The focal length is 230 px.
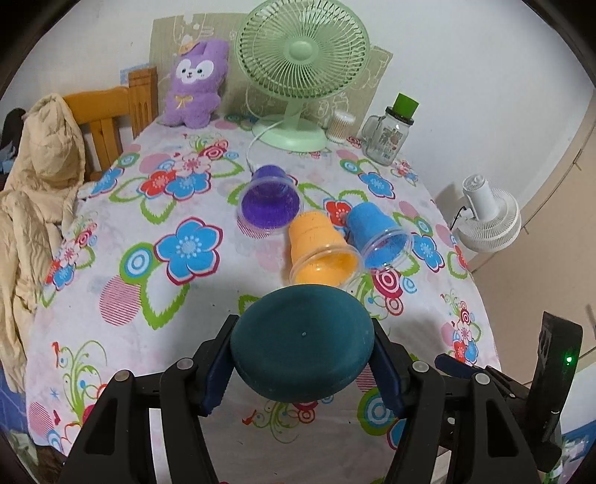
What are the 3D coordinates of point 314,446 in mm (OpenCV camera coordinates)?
(13, 177, 164)

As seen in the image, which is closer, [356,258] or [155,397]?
[155,397]

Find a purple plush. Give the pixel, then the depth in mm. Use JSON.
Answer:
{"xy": [196, 82], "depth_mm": 336}

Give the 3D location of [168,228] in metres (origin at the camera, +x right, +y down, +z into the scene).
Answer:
(-0.171, -0.040, 0.260)

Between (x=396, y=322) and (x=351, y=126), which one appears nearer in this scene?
(x=396, y=322)

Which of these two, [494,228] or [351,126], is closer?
[351,126]

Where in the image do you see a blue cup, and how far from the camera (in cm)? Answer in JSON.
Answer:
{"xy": [376, 234], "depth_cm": 25.4}

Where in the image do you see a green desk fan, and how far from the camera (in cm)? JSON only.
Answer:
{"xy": [301, 75], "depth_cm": 27.7}

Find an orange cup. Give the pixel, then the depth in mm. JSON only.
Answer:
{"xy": [320, 249], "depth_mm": 208}

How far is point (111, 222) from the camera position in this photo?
0.237m

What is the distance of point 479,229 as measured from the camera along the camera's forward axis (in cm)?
62.8

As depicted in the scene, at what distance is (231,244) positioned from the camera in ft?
0.889

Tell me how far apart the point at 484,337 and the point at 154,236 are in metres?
0.538

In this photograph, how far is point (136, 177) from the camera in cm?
29.5

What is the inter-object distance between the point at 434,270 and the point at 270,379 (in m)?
0.353

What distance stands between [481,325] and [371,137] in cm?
47.8

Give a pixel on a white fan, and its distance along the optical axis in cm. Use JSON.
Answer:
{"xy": [488, 212], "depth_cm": 58.3}

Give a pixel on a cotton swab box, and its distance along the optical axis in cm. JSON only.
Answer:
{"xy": [339, 124], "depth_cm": 48.1}

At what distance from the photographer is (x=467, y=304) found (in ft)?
1.049

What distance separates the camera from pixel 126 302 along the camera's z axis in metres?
0.193

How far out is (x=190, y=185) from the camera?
12.27 inches

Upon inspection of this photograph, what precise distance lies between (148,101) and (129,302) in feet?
1.666

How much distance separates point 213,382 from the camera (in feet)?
0.239
